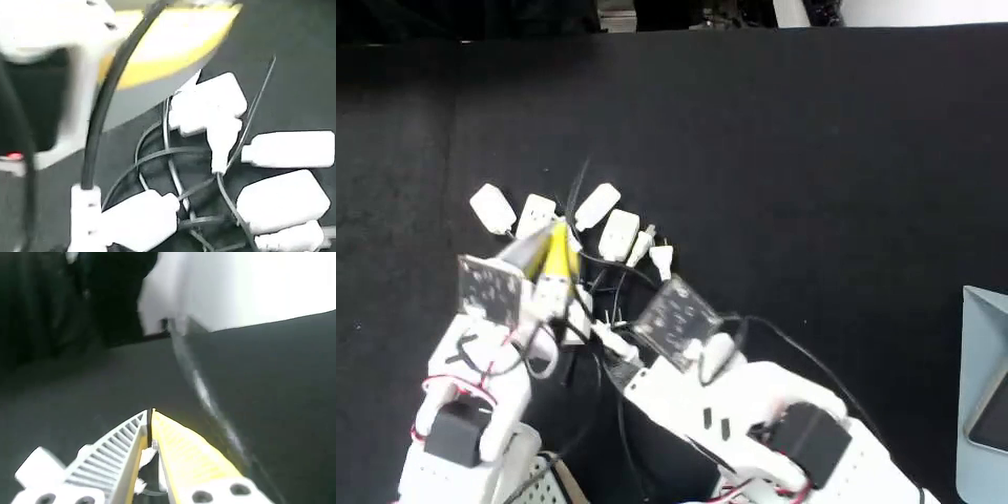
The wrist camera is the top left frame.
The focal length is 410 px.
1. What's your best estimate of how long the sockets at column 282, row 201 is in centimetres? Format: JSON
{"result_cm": 5.4}
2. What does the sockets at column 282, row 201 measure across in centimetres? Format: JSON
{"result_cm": 3.4}
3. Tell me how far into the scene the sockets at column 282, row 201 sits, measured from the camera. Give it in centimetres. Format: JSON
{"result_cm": 25.9}
